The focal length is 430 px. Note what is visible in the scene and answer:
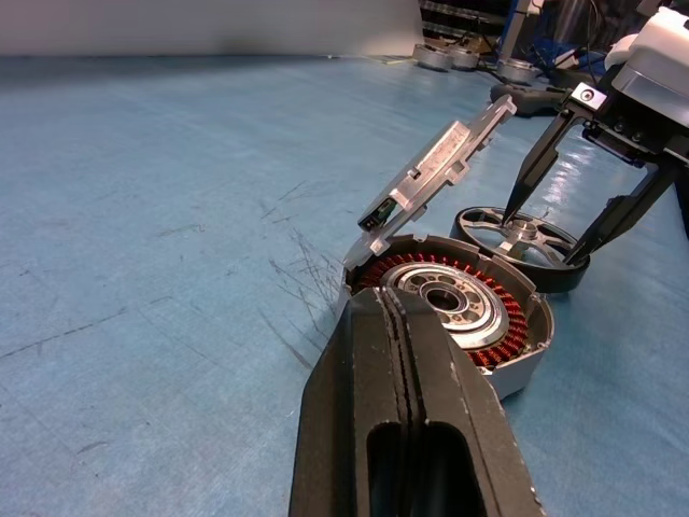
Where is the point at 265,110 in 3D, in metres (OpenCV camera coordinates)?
(-0.088, -0.167, 0.468)

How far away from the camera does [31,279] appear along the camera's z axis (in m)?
0.195

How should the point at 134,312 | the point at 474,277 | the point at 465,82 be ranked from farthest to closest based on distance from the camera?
1. the point at 465,82
2. the point at 474,277
3. the point at 134,312

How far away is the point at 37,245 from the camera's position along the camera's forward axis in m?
0.216

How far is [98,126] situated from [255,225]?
19.9cm

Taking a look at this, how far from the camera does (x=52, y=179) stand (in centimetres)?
27.2

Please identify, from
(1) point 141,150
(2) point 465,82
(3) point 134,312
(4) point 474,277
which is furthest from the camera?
(2) point 465,82

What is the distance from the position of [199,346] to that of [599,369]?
19.2 cm

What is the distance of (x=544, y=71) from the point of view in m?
1.002

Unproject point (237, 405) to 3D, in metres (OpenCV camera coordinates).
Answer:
(-0.040, 0.054, 0.159)

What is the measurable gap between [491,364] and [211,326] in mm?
120

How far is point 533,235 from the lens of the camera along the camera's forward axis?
26.6 cm

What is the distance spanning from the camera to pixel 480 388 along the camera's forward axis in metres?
0.069

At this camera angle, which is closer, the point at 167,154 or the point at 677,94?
the point at 677,94

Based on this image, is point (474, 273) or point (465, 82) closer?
point (474, 273)

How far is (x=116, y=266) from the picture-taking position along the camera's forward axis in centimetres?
21.2

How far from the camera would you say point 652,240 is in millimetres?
353

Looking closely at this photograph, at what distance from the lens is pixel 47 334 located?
0.170 meters

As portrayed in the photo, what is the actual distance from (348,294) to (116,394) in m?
0.094

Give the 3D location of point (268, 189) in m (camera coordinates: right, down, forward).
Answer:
(-0.056, -0.053, 0.312)

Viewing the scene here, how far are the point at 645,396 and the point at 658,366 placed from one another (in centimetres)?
3.0

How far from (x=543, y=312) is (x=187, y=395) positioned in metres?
0.154

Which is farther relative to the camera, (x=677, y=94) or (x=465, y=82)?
(x=465, y=82)
